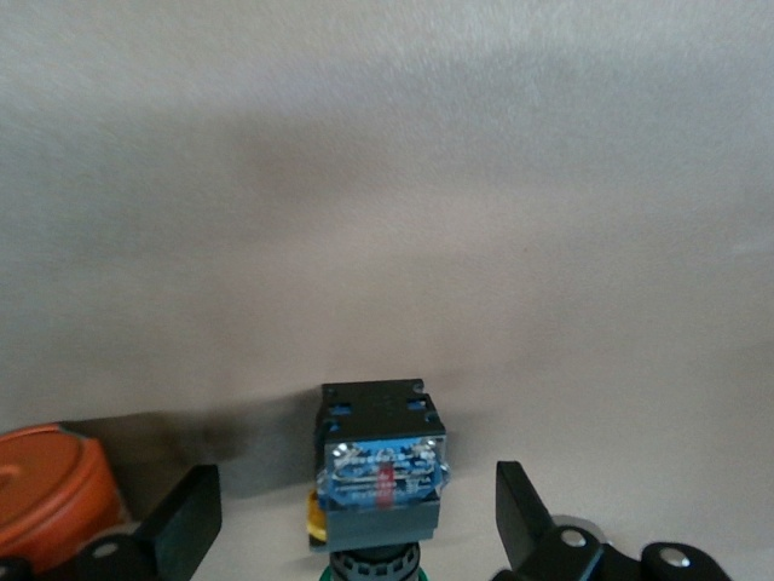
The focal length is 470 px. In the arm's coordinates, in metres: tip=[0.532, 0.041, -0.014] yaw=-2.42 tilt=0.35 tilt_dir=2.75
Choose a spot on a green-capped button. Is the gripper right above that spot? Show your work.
Green-capped button: at (381, 466)
Going straight down, the gripper lands at: (361, 473)
Gap right in the image ≈ 0.005 m
Gap up in the image ≈ 0.029 m
Image right, in the arm's axes = (cos(yaw), sin(yaw)) = (cos(-2.42), sin(-2.42)) = (-0.751, -0.661)
Image up, in the arm's axes = (-sin(yaw), cos(yaw)) = (0.661, -0.751)
Move = gap right × image right + gap up × image up = 0.005 × (-0.751, -0.661) + 0.029 × (0.661, -0.751) = (0.015, -0.025) m
Target = tip + move = (0.532, 0.041) + (0.015, -0.025) = (0.547, 0.016) m
Distance to move = √(0.015² + (-0.025)²) = 0.029 m
Lined up (within 0.02 m)? 0.029 ≥ 0.02, so no
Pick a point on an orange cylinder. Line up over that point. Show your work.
Orange cylinder: at (48, 489)
Going straight down, the gripper lands at: (361, 473)
Gap right in the image ≈ -0.078 m
Gap up in the image ≈ 0.034 m (measured in the arm's xy plane; from this camera angle, the point appears below the landing spot)
Image right, in the arm's axes = (cos(yaw), sin(yaw)) = (cos(-2.42), sin(-2.42)) = (-0.751, -0.661)
Image up, in the arm's axes = (-sin(yaw), cos(yaw)) = (0.661, -0.751)
Move = gap right × image right + gap up × image up = -0.078 × (-0.751, -0.661) + 0.034 × (0.661, -0.751) = (0.081, 0.026) m
Target = tip + move = (0.532, 0.041) + (0.081, 0.026) = (0.613, 0.067) m
Distance to move = √(0.081² + 0.026²) = 0.085 m
Already lined up (within 0.02 m)? 0.085 ≥ 0.02, so no
